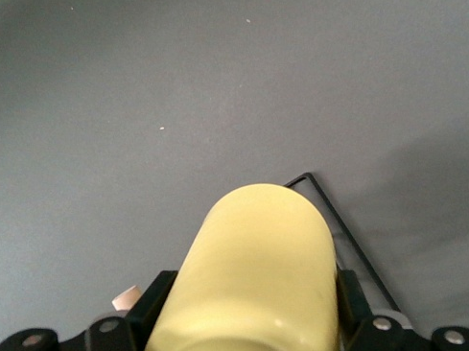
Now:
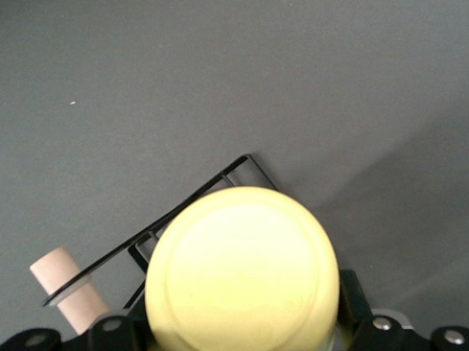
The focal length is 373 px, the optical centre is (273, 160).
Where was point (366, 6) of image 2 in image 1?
[451, 65]
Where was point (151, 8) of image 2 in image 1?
[234, 48]
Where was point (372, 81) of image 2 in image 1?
[446, 142]
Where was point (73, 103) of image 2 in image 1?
[162, 128]
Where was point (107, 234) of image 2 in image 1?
[184, 243]
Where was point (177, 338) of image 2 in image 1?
moved
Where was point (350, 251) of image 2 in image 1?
[399, 298]
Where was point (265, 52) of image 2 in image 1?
[339, 102]
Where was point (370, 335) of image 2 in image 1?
on the gripper
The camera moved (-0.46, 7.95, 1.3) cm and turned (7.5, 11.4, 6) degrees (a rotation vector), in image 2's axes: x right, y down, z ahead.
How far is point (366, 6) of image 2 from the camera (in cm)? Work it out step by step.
Same point in image 1: (451, 65)
Lens distortion: small
With the camera's turn undone = (451, 65) rotated by (-7.5, -11.4, -6) degrees = (356, 108)
Shift in y = 108 - 6 = 102 px
Pixels from centre = 108 - 160 = -52 px
Depth = (focal length · move down - pixels from centre · move ahead) / shift = (373 · 7.95 - (-52) · 1.3) / 102 = (2965.35 - (-67.6)) / 102 = 3032.95 / 102 = 29.7 cm
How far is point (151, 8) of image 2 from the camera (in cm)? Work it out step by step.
Same point in image 1: (234, 48)
Lens distortion: small
With the camera's turn undone = (234, 48) rotated by (-7.5, -11.4, -6) degrees = (149, 104)
Shift in y = 104 - 8 = 96 px
Pixels from centre = 104 - 160 = -56 px
Depth = (focal length · move down - pixels from centre · move ahead) / shift = (373 · 7.95 - (-56) · 1.3) / 96 = (2965.35 - (-72.8)) / 96 = 3038.15 / 96 = 31.6 cm
